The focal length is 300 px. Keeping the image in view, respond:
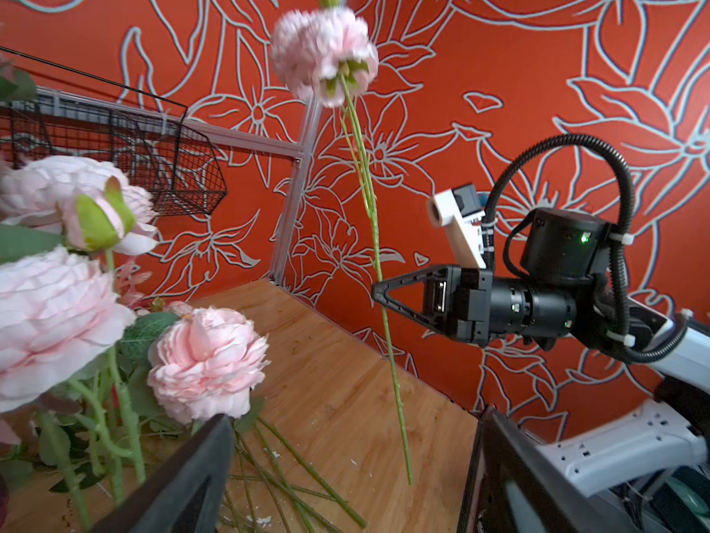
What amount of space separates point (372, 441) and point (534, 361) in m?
0.42

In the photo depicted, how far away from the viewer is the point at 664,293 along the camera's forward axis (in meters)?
0.56

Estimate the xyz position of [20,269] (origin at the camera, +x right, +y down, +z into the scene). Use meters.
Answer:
(-0.140, 0.001, 0.125)

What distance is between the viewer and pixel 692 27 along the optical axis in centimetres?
48.0

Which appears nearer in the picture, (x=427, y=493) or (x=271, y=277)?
(x=427, y=493)

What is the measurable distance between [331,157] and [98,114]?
53.1 cm

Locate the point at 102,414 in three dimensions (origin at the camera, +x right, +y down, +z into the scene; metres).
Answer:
(-0.136, 0.074, 0.164)

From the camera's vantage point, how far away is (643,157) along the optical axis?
0.54 m

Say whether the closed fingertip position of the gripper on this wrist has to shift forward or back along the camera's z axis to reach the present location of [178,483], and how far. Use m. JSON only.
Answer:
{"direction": "back", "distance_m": 0.024}

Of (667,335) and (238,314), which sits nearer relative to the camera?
(238,314)

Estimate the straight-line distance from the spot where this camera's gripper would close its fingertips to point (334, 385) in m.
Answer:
0.60

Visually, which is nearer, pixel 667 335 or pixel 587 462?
pixel 667 335

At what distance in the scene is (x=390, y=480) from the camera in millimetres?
516

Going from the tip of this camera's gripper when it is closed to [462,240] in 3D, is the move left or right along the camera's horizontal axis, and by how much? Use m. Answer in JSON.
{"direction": "right", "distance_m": 0.111}

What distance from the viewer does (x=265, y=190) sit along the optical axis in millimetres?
848

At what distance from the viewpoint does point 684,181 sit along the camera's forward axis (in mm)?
521

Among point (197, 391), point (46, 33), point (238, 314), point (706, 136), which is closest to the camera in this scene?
point (197, 391)

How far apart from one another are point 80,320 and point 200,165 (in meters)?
0.61

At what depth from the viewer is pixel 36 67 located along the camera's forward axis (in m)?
0.40

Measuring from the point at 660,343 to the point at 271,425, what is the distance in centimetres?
54.3

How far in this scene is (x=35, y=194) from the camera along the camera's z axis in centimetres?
15.4

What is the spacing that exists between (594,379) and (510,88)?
61.0 centimetres

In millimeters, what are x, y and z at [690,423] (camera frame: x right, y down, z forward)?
(423, 184, 382)

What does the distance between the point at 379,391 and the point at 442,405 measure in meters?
0.16

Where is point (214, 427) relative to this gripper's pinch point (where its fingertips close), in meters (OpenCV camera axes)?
(-0.041, -0.004, -0.006)

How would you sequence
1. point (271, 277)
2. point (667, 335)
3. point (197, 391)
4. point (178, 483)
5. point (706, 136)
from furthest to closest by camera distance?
point (271, 277) > point (706, 136) > point (667, 335) > point (197, 391) > point (178, 483)

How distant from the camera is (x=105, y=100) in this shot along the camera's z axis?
472mm
